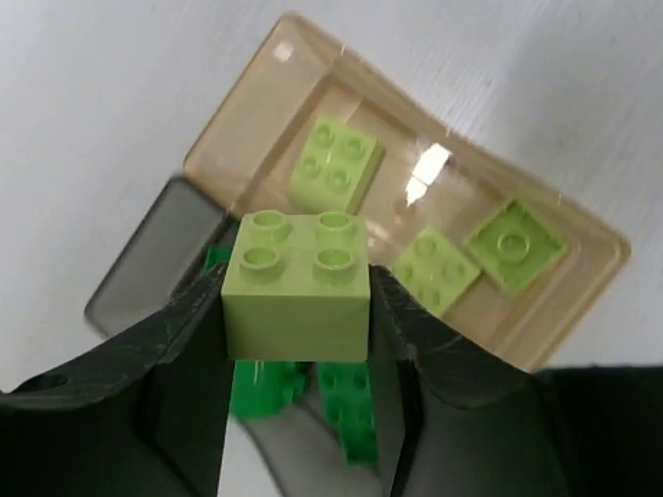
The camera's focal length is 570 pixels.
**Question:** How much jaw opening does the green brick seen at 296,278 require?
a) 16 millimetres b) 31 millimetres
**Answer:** b) 31 millimetres

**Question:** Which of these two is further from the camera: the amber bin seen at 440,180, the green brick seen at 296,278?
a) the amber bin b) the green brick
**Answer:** a) the amber bin

